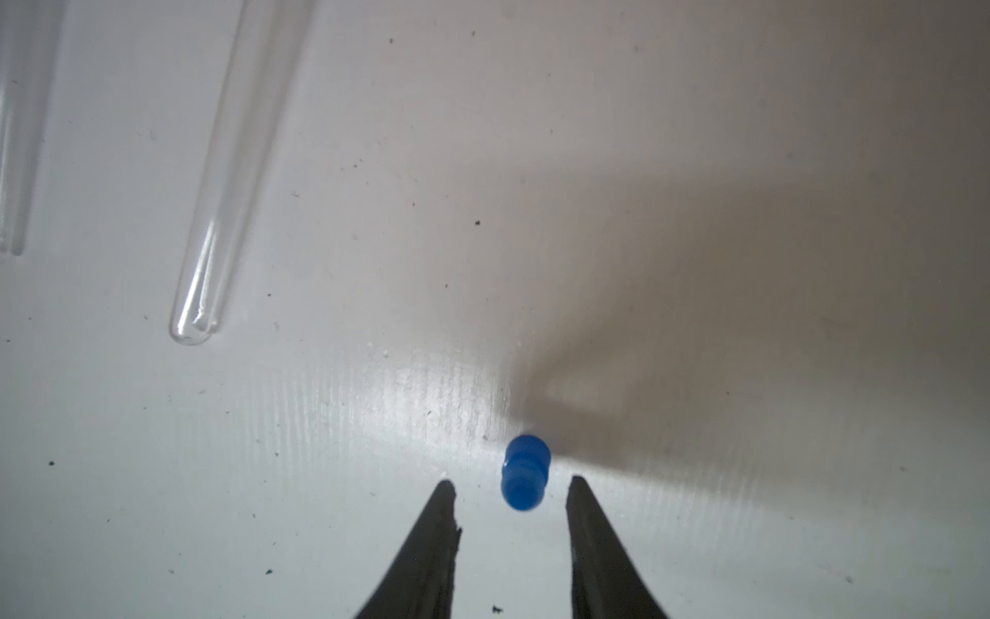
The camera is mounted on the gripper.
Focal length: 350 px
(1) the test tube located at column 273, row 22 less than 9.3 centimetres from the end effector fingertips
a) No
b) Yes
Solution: a)
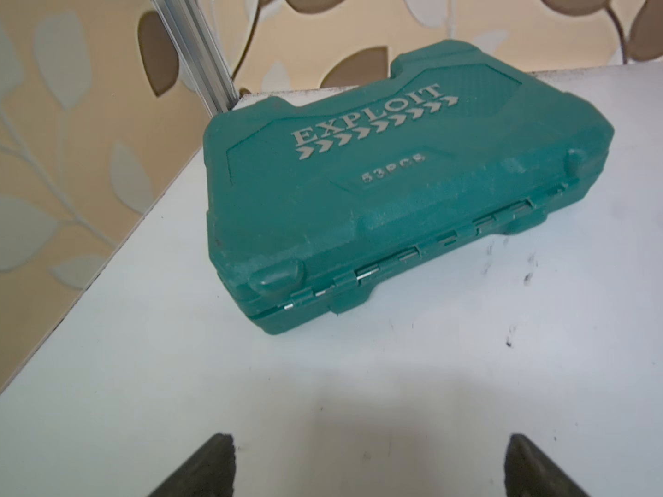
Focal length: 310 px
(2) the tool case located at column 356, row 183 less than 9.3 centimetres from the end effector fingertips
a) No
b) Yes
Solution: a)
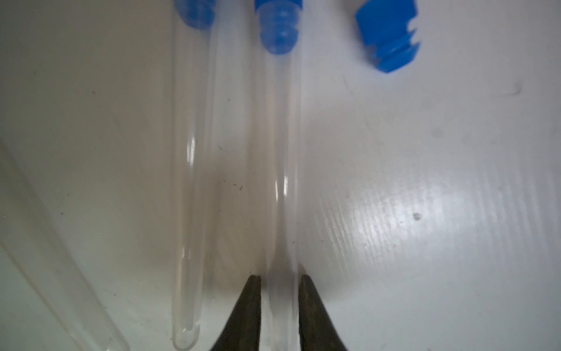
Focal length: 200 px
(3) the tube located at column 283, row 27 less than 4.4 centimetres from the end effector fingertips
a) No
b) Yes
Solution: a)
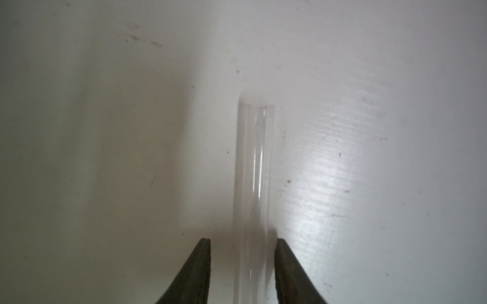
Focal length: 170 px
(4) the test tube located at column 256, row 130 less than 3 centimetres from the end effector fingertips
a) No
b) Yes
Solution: a)
